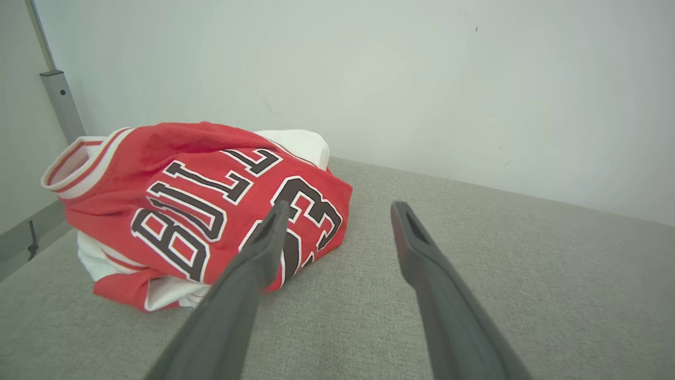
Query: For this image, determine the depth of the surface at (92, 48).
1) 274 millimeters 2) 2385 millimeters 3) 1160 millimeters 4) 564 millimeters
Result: 4
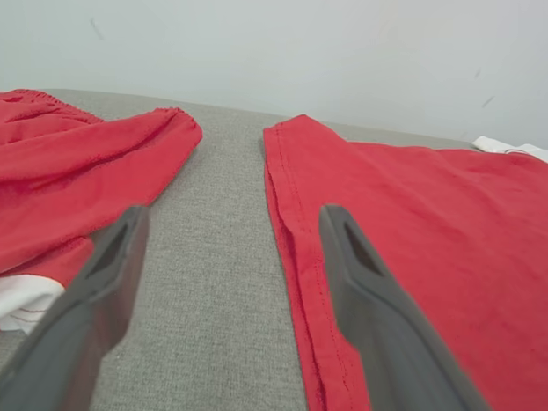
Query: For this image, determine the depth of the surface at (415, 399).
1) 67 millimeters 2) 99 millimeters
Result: 1
